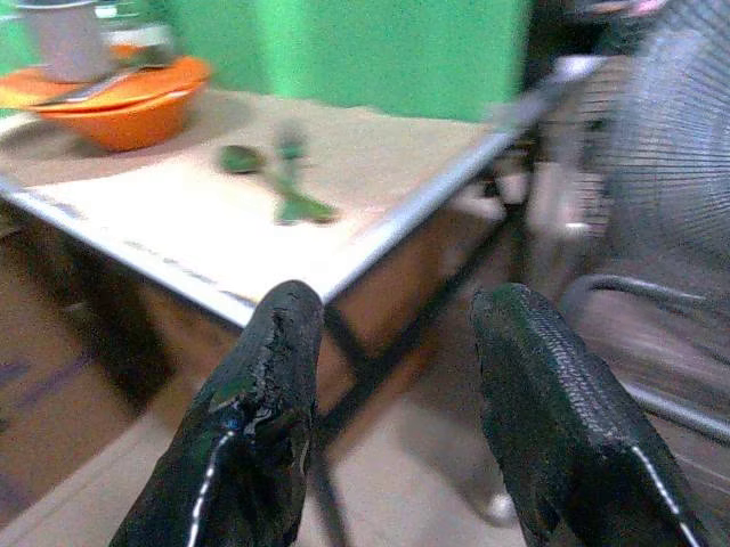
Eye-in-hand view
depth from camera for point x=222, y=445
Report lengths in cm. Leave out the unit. 5.7
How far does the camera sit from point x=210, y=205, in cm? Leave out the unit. 37.6
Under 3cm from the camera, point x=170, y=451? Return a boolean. False
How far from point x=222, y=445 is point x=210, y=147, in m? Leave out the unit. 0.470
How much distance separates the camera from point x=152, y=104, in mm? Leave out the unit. 446
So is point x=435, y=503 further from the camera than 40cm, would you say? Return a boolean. True
